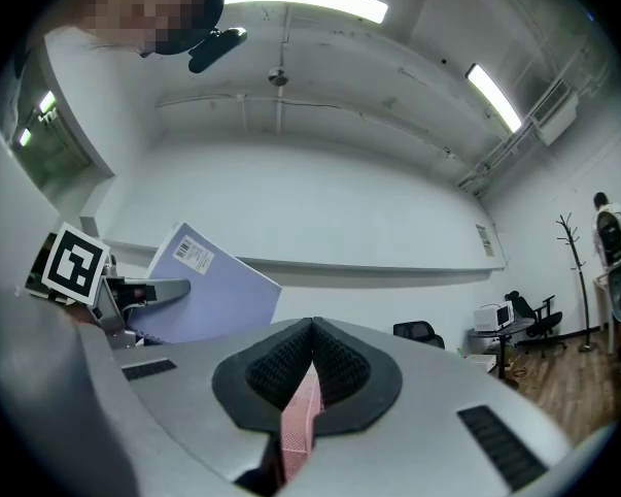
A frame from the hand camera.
If you stretched a string from the spot at pixel (350, 128) straight to the spot @ (213, 295), how long would it be, in inches? Tell me briefly. Answer: ~85.6 inches
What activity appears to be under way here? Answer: Handling items with hand-held grippers.
Taking depth into account, what's the distance between the spot at pixel (324, 302) and the spot at pixel (306, 249), in inches? Tell me briefly. Answer: About 17.8 inches apart.
From this vantage point, how far off is the spot at pixel (350, 128), in inches? Tell me briefly. Answer: Estimated at 62.9 inches.
Is the spot @ (213, 295) nearer the camera than the spot at pixel (434, 294), or is it the reverse? Tell me briefly. Answer: The nearer one is the spot @ (213, 295).
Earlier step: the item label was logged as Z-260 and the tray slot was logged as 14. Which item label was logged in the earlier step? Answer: The item label logged was Z-260.
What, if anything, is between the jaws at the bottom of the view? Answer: A pink strip-like object.
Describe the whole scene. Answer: A wide fisheye view shows a white-walled room with bright ceiling lights and exposed pipes. Dark gripper jaws are in front, and a second gripper with a black-and-white marker is beside a flat lavender item on the left. Office chairs, a white boxy appliance on a small table and a coat stand are in the background on the right.
